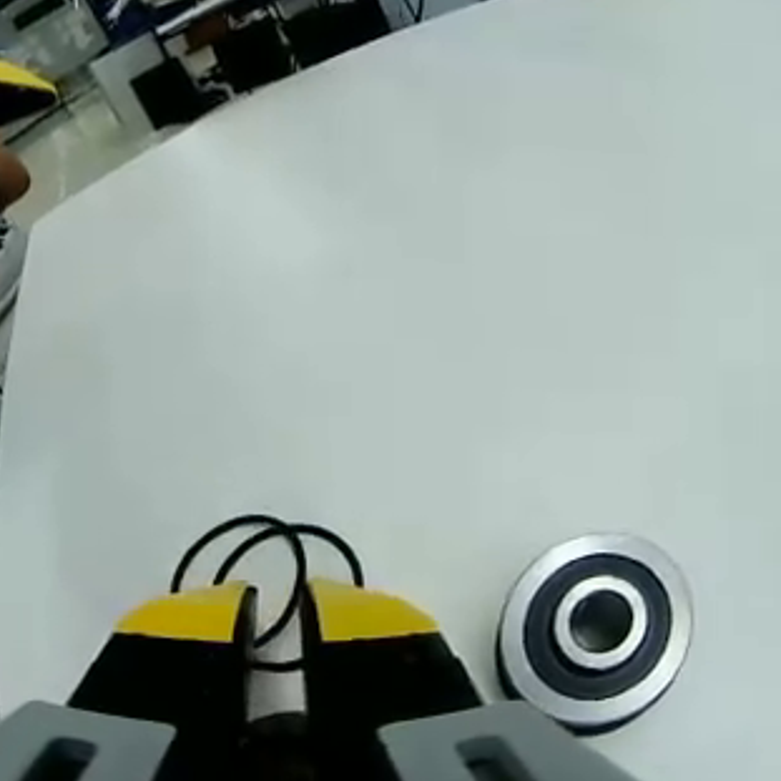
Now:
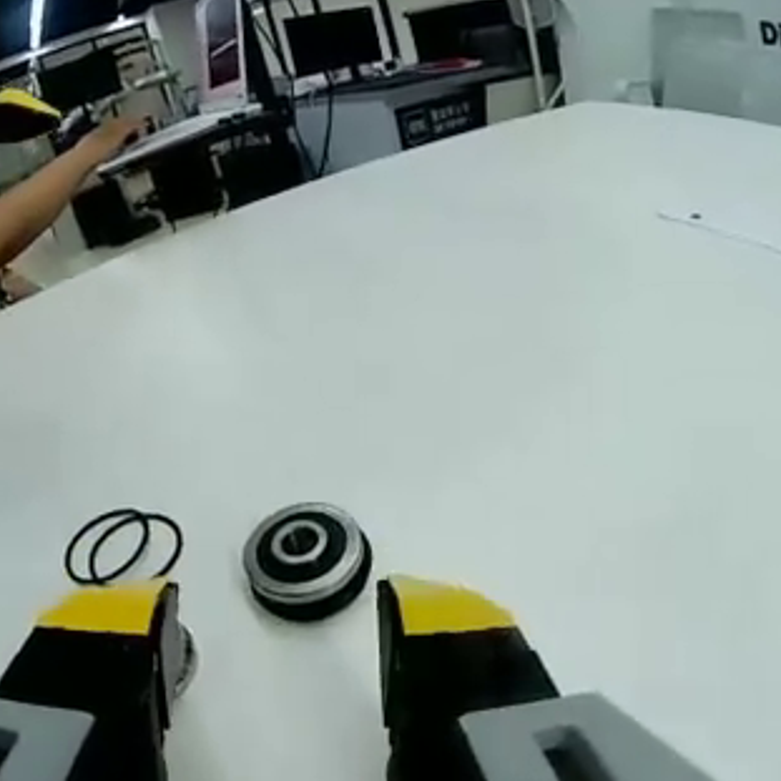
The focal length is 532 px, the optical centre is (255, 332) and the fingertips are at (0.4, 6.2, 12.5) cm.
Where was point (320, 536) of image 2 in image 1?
[633, 611]
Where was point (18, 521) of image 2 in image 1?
[81, 498]
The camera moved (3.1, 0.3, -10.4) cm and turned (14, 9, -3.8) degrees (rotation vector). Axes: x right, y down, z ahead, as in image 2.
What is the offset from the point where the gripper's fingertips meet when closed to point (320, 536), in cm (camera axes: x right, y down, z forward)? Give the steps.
Same point in image 1: (633, 611)
Lens distortion: too large to triangulate
Depth by eye ≈ 16.7 cm
Right of the camera ≈ 2.1 cm
Down from the camera ≈ 6.8 cm
From the fingertips = (right, down, depth) − fingertips = (2.1, 6.8, 16.7) − (0.4, 6.2, 12.5) = (1.7, 0.6, 4.2) cm
Between the fingers? no
